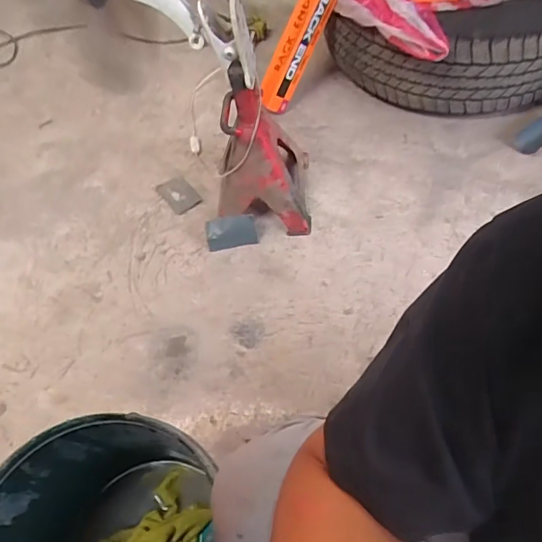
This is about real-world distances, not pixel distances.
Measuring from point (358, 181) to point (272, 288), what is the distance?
353 millimetres

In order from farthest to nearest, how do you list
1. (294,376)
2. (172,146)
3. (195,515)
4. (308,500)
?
1. (172,146)
2. (294,376)
3. (195,515)
4. (308,500)

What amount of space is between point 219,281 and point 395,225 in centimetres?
41.9

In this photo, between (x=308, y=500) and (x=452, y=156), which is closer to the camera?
(x=308, y=500)

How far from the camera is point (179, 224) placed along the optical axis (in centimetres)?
112.4

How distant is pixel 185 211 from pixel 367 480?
962 mm

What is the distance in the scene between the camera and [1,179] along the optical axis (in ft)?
3.963

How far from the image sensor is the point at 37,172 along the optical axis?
124.0 cm

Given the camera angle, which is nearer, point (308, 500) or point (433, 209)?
point (308, 500)

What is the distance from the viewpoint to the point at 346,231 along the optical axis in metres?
1.074

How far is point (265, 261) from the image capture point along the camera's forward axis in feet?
3.423

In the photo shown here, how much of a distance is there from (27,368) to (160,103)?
0.810 m

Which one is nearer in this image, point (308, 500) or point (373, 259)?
point (308, 500)

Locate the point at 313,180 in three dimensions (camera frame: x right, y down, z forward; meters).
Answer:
(0.105, -0.222, 1.149)

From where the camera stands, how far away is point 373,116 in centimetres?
121.6

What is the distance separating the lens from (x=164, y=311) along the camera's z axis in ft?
3.250

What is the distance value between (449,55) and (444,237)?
1.311 feet

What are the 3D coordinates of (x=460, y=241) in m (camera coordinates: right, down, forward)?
(0.424, -0.066, 1.032)

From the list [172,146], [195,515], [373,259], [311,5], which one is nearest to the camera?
[195,515]

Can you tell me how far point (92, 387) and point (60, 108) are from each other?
101.1 centimetres

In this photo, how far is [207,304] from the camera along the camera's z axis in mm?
994

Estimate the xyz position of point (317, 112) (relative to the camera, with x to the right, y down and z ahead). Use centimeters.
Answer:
(12.6, -42.4, 126.4)

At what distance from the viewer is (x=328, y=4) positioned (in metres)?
1.135
